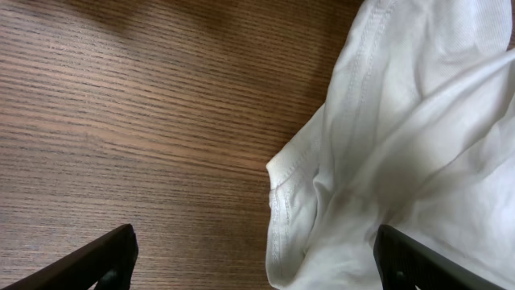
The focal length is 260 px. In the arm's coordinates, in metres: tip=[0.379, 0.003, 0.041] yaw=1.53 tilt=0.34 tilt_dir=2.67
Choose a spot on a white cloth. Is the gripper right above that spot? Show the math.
White cloth: pixel (397, 159)
Going straight down, the gripper lands at: (242, 191)
Gap right in the picture ≈ 0.073 m
Gap up in the picture ≈ 0.023 m
Picture right, in the arm's axes = (cos(yaw), sin(yaw)) = (cos(1.53), sin(1.53)) = (0.041, 0.999)
Picture up, in the arm's axes = (-sin(yaw), cos(yaw)) = (-0.999, 0.041)
Move = gap right × picture right + gap up × picture up = 0.073 × (0.041, 0.999) + 0.023 × (-0.999, 0.041) = (-0.020, 0.074) m
New position = tip + move = (0.379, 0.003) + (-0.020, 0.074) = (0.359, 0.077) m
Length of the move = √((-0.020)² + 0.074²) = 0.077 m
Lined up (within 0.02 m)? 0.077 ≥ 0.02, so no
